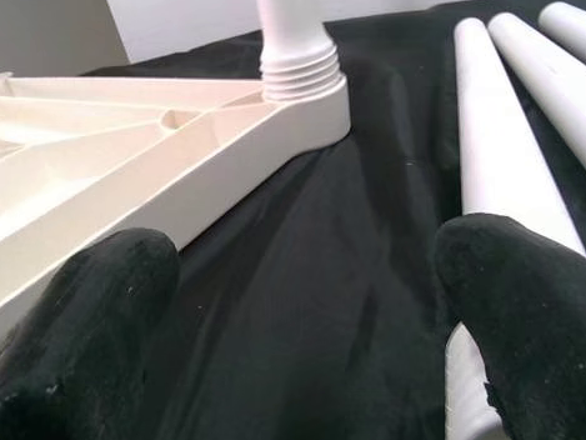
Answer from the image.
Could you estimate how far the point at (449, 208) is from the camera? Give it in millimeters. The camera is 203 millimeters from the point at (449, 208).
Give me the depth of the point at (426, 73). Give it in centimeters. It's 33.5 centimeters away.
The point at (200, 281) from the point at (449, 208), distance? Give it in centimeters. It comes to 10.2 centimeters.
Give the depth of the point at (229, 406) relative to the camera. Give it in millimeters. Approximately 150 millimeters.
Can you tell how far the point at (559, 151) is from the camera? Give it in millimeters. Approximately 217 millimeters.
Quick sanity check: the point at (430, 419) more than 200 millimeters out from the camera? no
